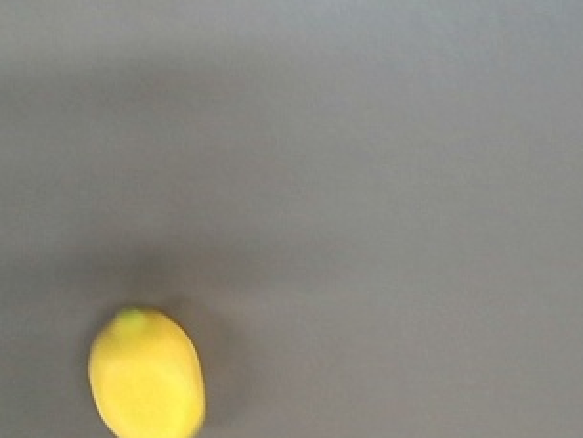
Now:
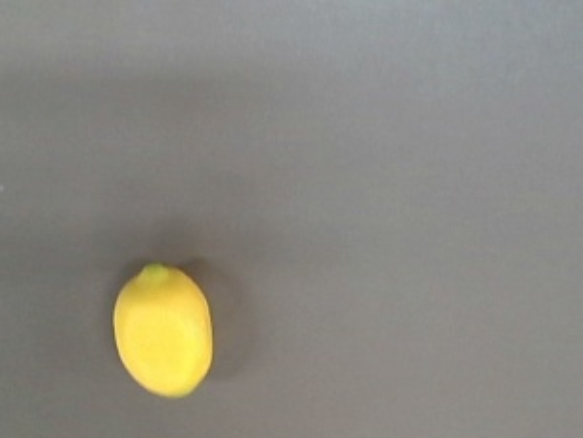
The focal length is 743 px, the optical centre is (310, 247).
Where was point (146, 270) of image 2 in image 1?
[121, 316]
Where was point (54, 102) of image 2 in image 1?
[1, 136]
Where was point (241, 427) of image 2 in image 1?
out of view
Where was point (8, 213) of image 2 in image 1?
out of view
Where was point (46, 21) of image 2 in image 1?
out of view
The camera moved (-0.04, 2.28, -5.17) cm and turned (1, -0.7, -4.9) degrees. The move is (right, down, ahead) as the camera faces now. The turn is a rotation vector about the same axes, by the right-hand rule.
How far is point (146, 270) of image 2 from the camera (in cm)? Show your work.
Match in image 1: (121, 316)
Lens distortion: small
Corrected for the turn = (121, 316) rotated by (-1, 0.7, 4.9) degrees = (125, 313)
Shift in y = 313 − 270 = 43 px
Pixels from centre = 313 − 247 = 66 px
Depth = (focal length × move down − pixels from centre × move ahead) / shift = (743 × 2.28 − 66 × (-5.17)) / 43 = (1694.04 − (-341.22)) / 43 = 2035.26 / 43 = 47.3 cm
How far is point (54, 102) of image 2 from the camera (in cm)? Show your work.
Match in image 1: (1, 136)
Lens distortion: small
Corrected for the turn = (1, 136) rotated by (-1, 0.7, 4.9) degrees = (22, 124)
Shift in x = 22 − 54 = -32 px
Pixels from centre = 22 − 310 = -288 px
Depth = (focal length × move right − pixels from centre × move ahead) / shift = (743 × (-0.04) − (-288) × (-5.17)) / (-32) = (-29.72 − 1488.96) / (-32) = -1518.68 / (-32) = 47.5 cm
